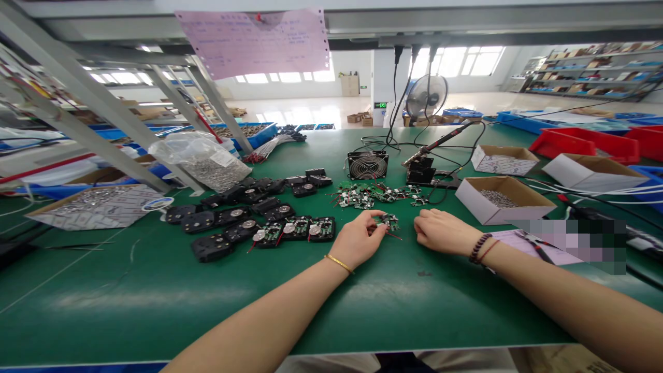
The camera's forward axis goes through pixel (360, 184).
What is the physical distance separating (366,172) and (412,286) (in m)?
0.38

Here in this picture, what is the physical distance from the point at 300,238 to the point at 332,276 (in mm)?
148

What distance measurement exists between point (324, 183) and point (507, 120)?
1235mm

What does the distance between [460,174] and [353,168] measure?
0.39m

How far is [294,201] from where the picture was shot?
483 mm

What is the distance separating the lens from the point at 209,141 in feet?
1.60

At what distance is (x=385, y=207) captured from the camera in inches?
17.10

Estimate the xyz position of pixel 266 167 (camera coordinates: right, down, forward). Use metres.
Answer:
(-0.412, -0.097, 0.734)

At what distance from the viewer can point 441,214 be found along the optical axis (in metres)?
0.33

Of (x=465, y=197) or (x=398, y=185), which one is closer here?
(x=465, y=197)

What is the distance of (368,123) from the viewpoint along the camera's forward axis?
11.096 feet

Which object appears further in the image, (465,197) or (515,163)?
(515,163)

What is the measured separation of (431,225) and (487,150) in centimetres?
51.6

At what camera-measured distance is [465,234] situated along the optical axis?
26.5cm

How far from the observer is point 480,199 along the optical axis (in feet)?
1.21

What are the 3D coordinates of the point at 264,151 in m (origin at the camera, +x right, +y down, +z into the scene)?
(-0.424, -0.190, 0.738)

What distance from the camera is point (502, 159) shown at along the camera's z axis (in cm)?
52.5

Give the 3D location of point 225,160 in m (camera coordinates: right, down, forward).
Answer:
(-0.409, -0.094, 0.504)

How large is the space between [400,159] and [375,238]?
541mm

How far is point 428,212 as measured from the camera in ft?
1.16
